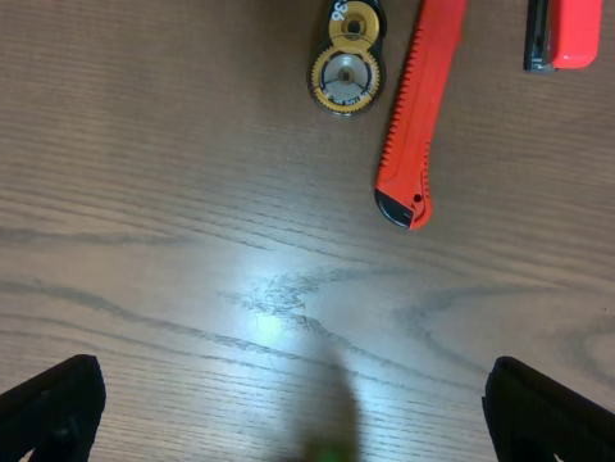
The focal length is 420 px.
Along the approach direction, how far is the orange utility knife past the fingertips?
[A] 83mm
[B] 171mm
[B]
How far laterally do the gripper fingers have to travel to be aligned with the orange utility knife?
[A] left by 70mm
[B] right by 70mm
[B]
